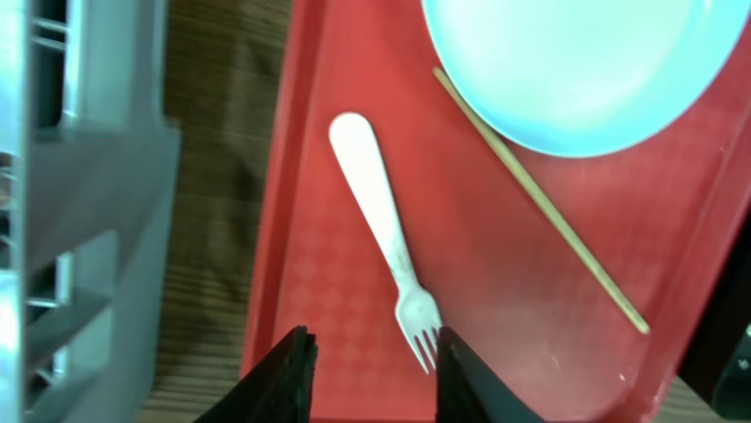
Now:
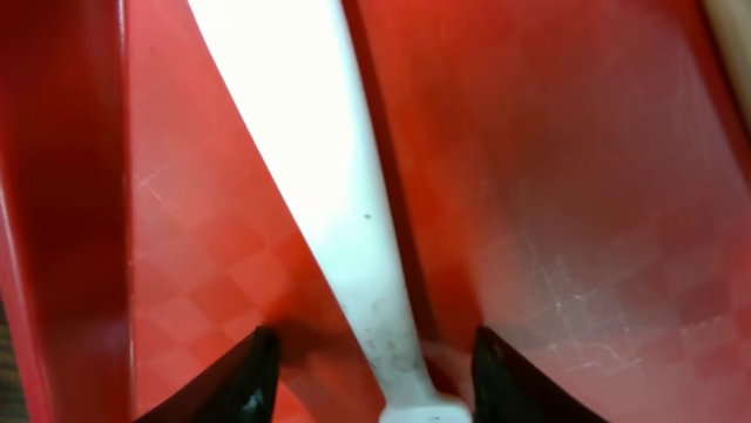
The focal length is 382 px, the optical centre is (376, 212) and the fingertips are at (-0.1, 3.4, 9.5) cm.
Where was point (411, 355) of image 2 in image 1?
[407, 263]
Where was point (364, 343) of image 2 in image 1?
[387, 257]
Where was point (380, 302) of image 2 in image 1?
[395, 239]
